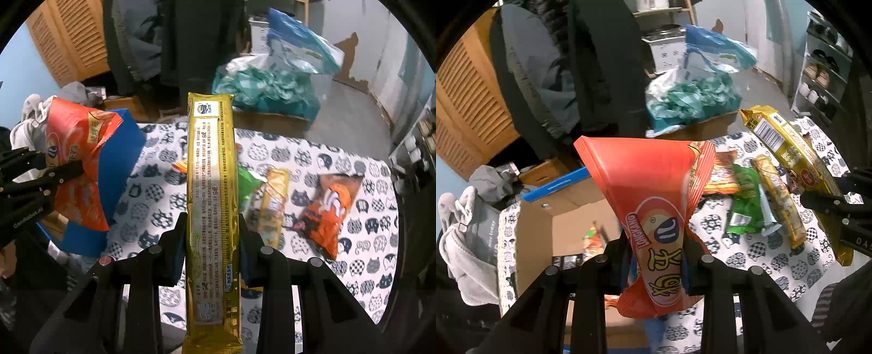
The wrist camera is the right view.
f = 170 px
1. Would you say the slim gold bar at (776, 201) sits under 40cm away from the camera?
yes
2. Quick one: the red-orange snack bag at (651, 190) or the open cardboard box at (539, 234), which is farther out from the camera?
the open cardboard box
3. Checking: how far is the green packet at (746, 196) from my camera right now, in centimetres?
26.0cm
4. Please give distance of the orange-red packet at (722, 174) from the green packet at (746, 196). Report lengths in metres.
0.061m
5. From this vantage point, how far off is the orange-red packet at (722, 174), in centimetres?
26.4cm
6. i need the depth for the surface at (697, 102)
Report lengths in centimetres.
42.4cm
